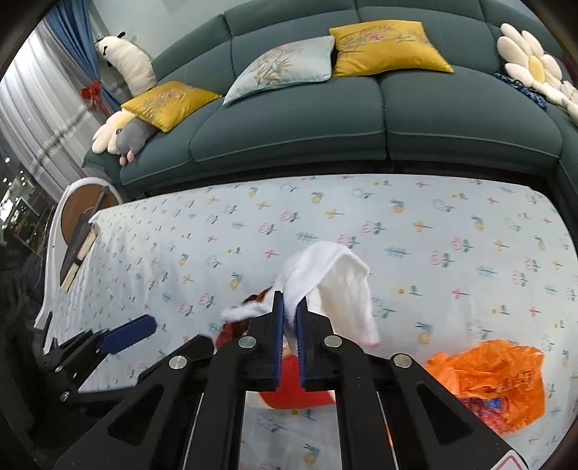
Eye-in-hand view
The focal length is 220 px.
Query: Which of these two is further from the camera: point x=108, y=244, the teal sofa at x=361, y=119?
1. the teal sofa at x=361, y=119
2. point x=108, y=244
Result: 1
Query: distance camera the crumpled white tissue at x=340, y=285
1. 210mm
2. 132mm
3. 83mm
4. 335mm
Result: 2
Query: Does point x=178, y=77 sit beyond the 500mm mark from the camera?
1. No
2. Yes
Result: 2
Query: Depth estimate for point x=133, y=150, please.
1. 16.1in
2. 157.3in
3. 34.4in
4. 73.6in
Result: 3
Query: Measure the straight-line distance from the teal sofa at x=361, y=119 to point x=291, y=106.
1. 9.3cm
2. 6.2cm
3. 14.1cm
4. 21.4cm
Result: 4
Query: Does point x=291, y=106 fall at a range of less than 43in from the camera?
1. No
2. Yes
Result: 2
